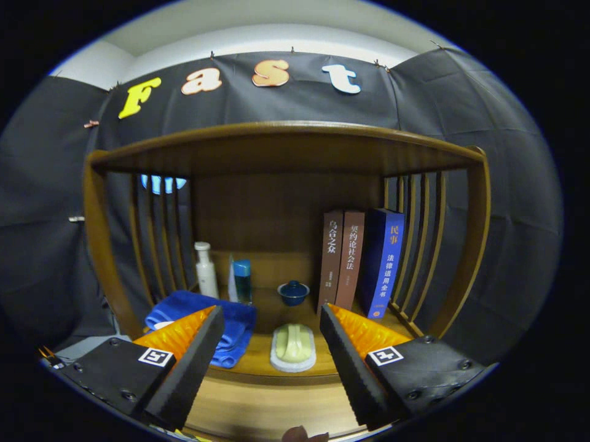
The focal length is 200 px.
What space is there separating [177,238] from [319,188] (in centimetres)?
37.9

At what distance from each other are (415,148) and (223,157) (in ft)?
0.87

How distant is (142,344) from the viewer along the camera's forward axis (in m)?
0.06

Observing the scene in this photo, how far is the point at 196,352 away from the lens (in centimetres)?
7.0

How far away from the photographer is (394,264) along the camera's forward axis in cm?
35.2

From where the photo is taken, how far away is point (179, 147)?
0.19 meters

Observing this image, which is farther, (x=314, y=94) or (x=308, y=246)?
(x=314, y=94)

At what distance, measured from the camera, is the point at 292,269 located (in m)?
0.54

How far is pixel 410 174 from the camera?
0.36m

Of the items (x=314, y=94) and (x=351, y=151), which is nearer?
(x=351, y=151)

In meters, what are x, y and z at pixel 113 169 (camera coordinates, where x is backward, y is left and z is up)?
(-0.205, 0.276, 0.099)

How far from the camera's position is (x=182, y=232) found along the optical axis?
1.589 ft

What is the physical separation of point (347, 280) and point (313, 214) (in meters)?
0.22

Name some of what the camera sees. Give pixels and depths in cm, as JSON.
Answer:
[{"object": "small dark blue lidded bowl", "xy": [294, 293], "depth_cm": 43.4}, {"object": "blue towel", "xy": [237, 320], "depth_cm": 29.8}, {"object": "countertop", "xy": [257, 362], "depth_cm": 25.2}, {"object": "white bottle", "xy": [206, 270], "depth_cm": 40.7}, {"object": "teal-capped bottle", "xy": [243, 281], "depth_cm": 41.2}, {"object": "wooden cabinet", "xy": [104, 245], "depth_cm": 19.0}]

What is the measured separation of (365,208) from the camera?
517 mm

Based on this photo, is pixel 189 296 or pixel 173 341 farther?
pixel 189 296

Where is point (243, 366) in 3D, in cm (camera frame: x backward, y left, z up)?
(-23.6, 7.6, -27.3)

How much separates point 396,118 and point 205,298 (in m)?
1.19
